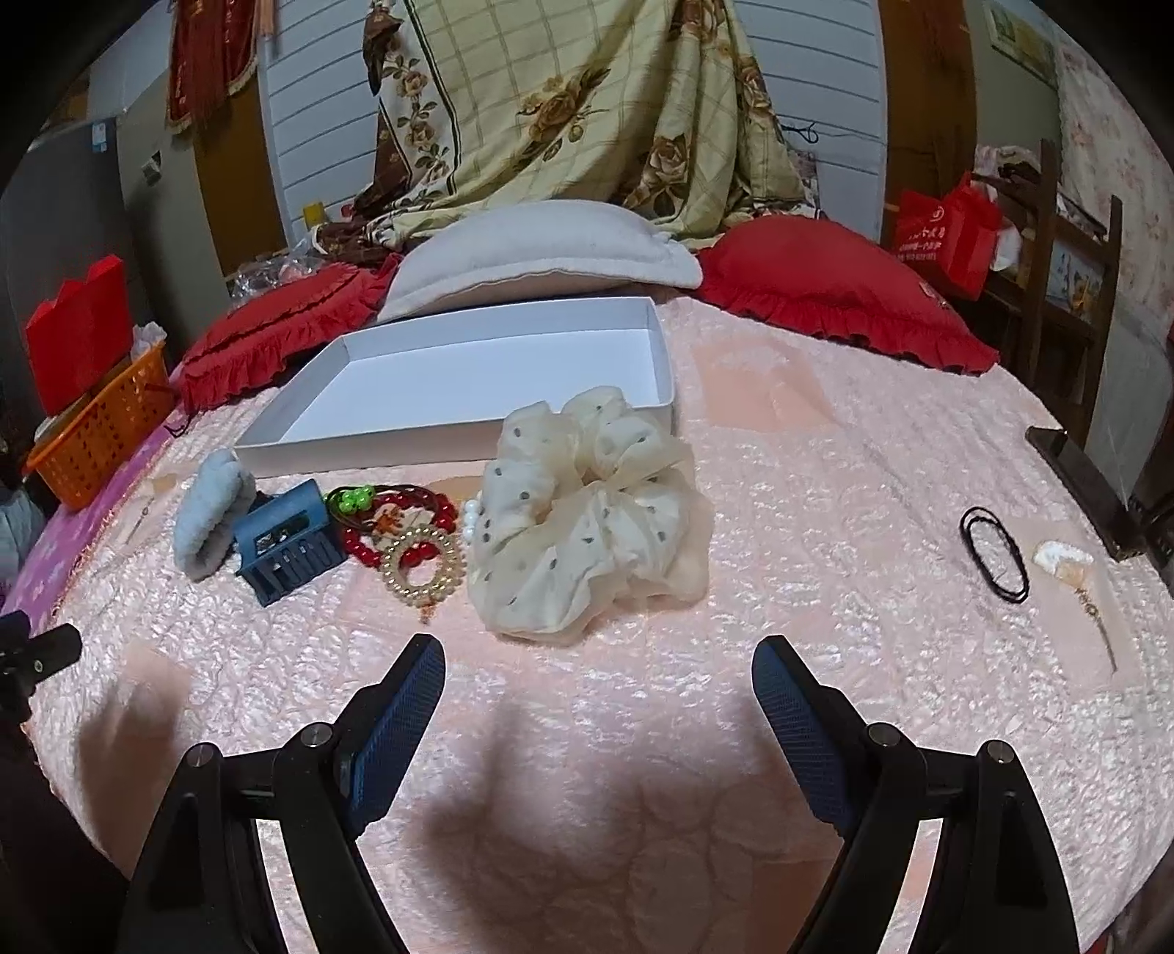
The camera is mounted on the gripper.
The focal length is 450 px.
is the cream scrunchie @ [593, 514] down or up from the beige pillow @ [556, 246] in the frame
down
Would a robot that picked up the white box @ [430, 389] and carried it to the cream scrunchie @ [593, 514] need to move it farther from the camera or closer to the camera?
closer
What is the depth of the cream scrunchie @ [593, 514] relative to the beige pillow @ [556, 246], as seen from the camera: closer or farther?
closer
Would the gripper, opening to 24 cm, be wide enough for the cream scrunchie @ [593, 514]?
yes
